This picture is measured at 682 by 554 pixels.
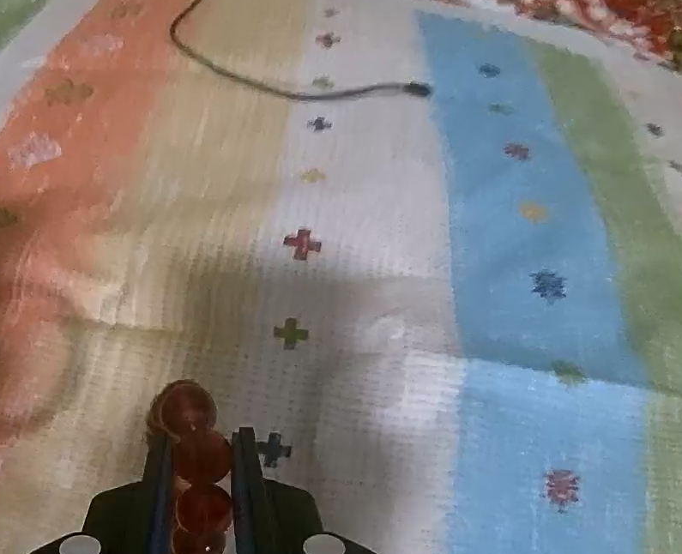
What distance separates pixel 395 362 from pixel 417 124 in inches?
7.43

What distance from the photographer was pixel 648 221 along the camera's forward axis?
0.35m

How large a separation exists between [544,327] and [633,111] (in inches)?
12.68

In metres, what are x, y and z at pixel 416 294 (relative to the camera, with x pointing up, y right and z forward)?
(-0.008, 0.039, 0.270)

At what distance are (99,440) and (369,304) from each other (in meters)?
0.14

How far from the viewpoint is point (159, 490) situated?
0.287ft

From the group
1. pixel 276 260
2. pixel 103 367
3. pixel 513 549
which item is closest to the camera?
pixel 513 549

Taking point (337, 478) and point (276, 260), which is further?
point (276, 260)

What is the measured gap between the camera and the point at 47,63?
0.37 metres

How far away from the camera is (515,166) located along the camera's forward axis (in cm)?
35.0

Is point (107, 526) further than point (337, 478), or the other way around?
point (337, 478)

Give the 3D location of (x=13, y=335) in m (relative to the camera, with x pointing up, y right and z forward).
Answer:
(-0.028, -0.162, 0.225)

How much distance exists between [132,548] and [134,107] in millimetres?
334

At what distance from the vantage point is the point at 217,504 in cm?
10.7

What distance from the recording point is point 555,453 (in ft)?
0.75

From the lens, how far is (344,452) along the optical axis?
21.7 centimetres

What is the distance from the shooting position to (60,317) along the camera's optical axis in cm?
23.6

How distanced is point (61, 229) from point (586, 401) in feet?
0.98

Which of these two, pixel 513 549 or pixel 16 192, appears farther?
pixel 16 192

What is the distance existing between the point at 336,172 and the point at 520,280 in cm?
12.6

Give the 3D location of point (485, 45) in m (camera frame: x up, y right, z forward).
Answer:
(0.220, 0.148, 0.462)

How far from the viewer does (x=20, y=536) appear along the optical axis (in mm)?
170

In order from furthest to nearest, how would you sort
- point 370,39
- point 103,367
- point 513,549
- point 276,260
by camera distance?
point 370,39 > point 276,260 > point 103,367 > point 513,549
